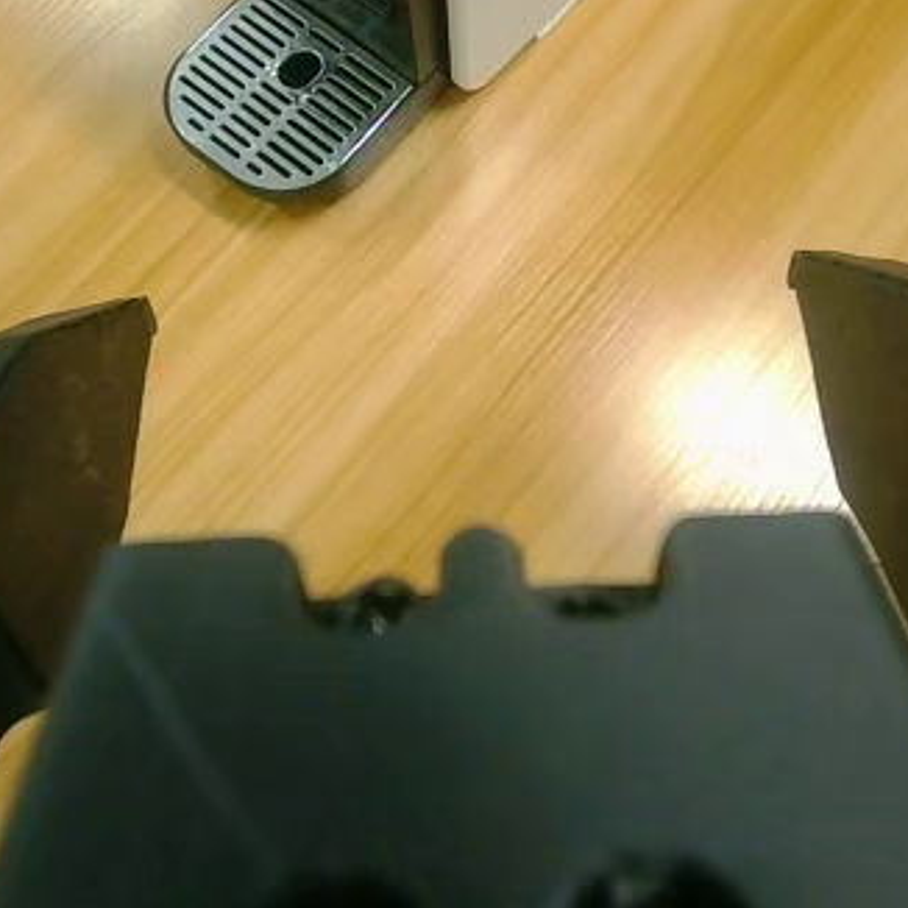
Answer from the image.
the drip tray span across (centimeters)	8.7
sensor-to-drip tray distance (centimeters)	32.5
